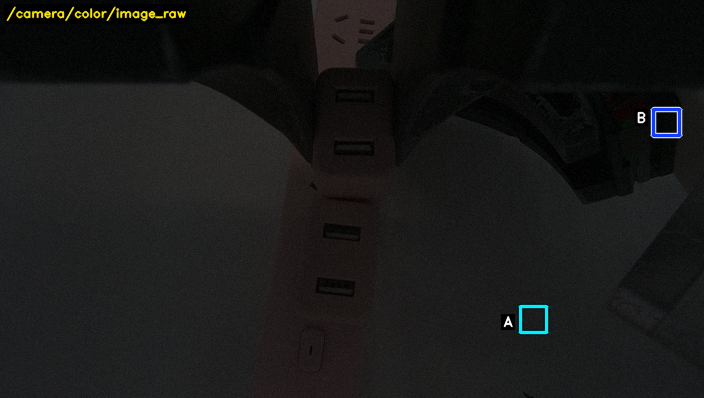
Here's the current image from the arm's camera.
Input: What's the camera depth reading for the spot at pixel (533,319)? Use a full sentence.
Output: The camera's distance to the spot at pixel (533,319) comes out to 18.4 cm.
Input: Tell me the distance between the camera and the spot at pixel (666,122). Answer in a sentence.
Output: The estimated depth of the spot at pixel (666,122) from the camera is 10.1 cm.
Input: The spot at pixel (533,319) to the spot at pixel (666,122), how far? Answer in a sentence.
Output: The distance separating the spot at pixel (533,319) and the spot at pixel (666,122) is roughly 11.9 cm.
